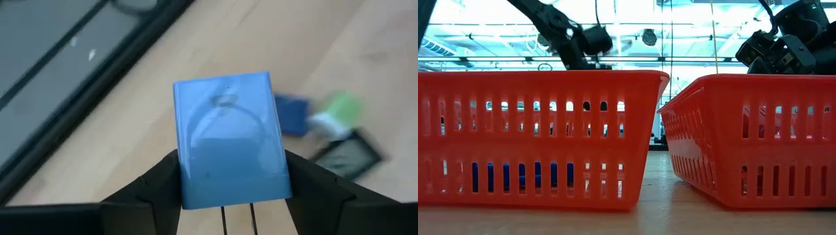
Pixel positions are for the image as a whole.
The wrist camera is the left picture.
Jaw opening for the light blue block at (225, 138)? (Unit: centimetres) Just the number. 4.3
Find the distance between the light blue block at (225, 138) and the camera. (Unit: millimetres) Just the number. 87
